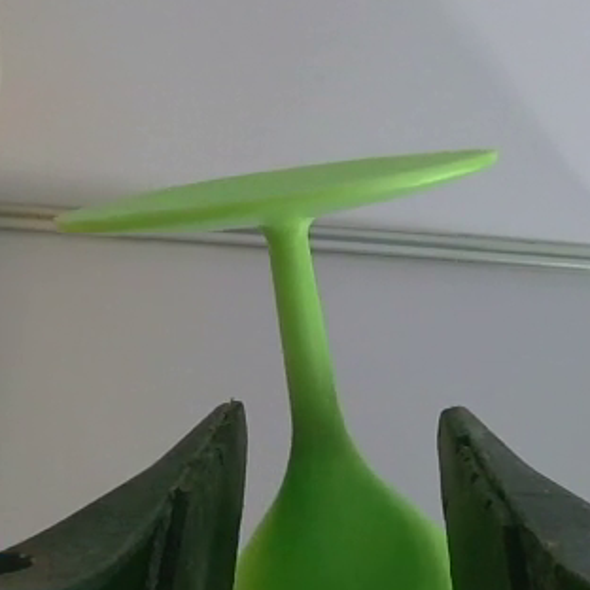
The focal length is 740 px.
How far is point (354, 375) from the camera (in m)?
0.949
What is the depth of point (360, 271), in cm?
99.4
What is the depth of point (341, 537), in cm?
13.7
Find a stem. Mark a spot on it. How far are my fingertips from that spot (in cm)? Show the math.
Where the fingertips would meet: pixel (343, 419), depth ≈ 14.9 cm
Stem: pixel (318, 426), depth ≈ 14.0 cm
Ahead = object depth - fingertip depth = 14.0 - 14.9 = -0.9 cm
Right of the fingertips ≈ -0.5 cm
Down from the fingertips ≈ 0.0 cm
Straight-line distance = √(ahead² + right² + down²) = √((-0.9)² + (-0.5)² + 0.0²) = 1.0 cm
